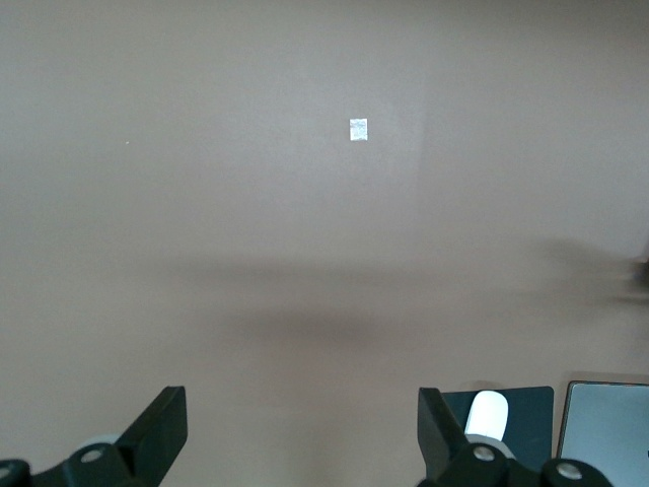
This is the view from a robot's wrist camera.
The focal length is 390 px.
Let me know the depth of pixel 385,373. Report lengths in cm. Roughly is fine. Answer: about 61 centimetres
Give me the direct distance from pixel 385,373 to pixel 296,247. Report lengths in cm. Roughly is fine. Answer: about 24 centimetres
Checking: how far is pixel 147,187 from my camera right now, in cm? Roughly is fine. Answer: about 56 centimetres
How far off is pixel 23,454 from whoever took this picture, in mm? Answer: about 623 millimetres
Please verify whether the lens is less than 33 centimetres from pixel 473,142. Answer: nope
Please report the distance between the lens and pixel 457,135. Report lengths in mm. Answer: about 557 millimetres
